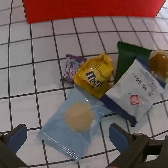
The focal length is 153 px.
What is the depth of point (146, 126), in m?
0.196
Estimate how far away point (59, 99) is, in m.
0.203
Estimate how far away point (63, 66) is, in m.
0.220
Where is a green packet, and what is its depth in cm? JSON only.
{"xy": [126, 56], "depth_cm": 18.8}
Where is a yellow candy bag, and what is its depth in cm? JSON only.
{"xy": [94, 76], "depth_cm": 18.2}
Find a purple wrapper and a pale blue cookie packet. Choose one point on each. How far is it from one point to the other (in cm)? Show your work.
Purple wrapper: pixel (72, 67), depth: about 20.4 cm
Pale blue cookie packet: pixel (72, 126), depth: about 18.6 cm
Offset across the image: about 7.6 cm
Depth offset = 20.4 - 18.6 = 1.8 cm
Total distance = sqrt(offset across the image^2 + depth offset^2) = sqrt(7.6^2 + 1.8^2) = 7.8 cm
